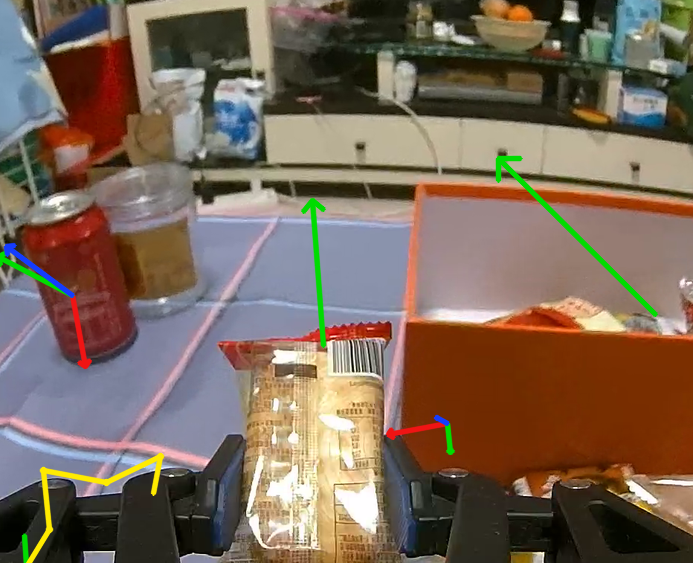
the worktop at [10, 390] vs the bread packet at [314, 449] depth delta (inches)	8.6
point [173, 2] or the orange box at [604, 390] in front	orange box at [604, 390]
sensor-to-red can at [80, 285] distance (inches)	13.7
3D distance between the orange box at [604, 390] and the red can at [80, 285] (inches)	12.8
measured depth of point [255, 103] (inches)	64.0
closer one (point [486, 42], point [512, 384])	point [512, 384]
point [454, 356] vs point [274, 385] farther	point [454, 356]
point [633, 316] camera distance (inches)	15.2
